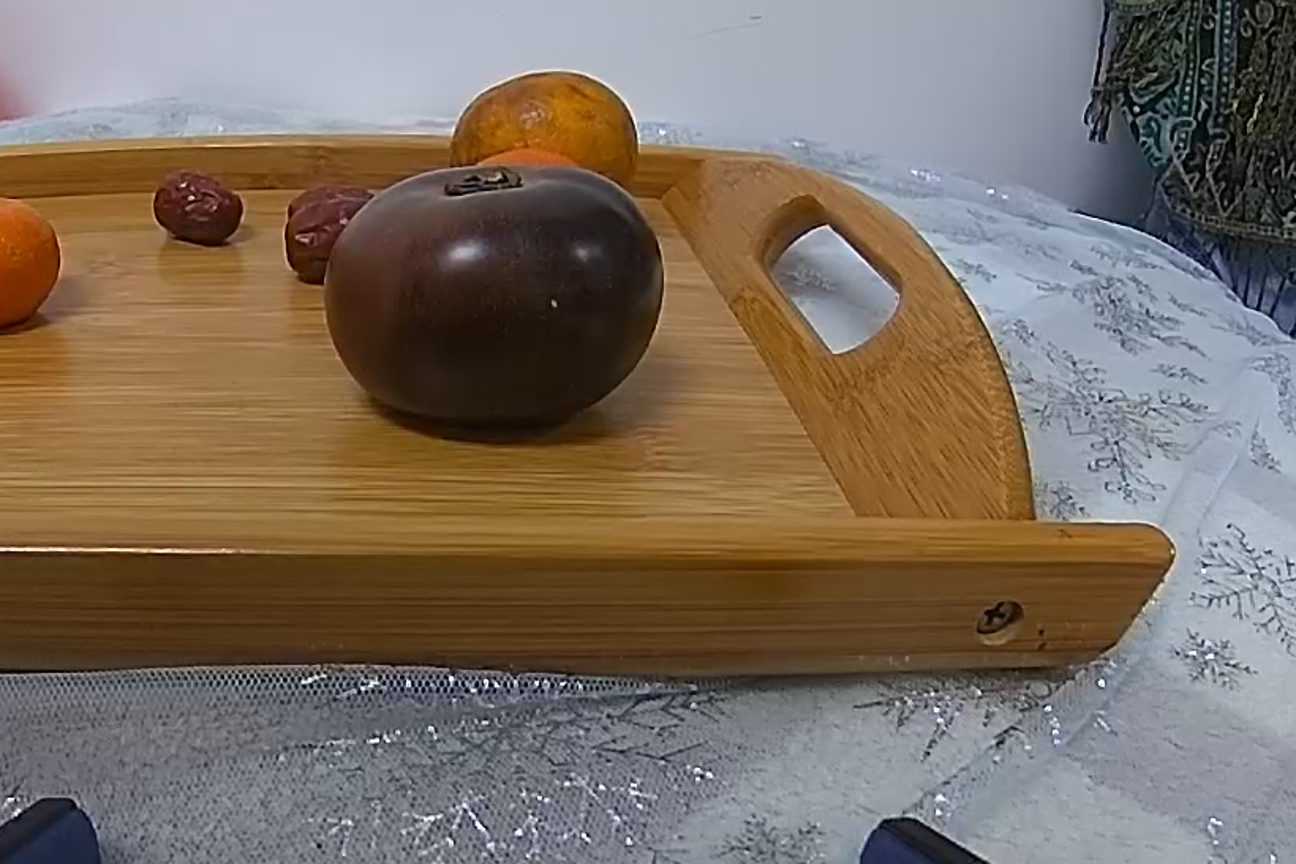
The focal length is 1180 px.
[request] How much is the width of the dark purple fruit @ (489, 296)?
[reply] Approx. 6.3 cm.
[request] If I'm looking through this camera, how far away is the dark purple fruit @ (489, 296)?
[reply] Approx. 20.3 cm.
